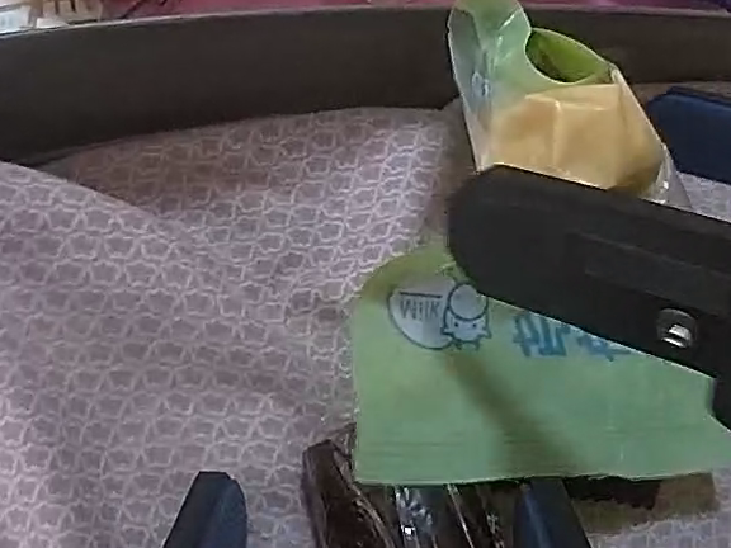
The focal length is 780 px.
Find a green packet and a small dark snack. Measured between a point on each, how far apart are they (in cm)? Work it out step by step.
Green packet: at (505, 401), depth ~ 12.7 cm
Small dark snack: at (402, 542), depth ~ 11.4 cm
Difference across the image ~ 2.6 cm
Depth difference = 12.7 - 11.4 = 1.3 cm
Distance = sqrt(difference across the image**2 + depth difference**2) = sqrt(2.6**2 + 1.3**2) = 2.9 cm
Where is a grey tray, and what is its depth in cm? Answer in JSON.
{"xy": [175, 78], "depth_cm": 13.4}
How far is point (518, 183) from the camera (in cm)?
10.5
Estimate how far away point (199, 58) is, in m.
0.132
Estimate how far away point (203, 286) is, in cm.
13.4
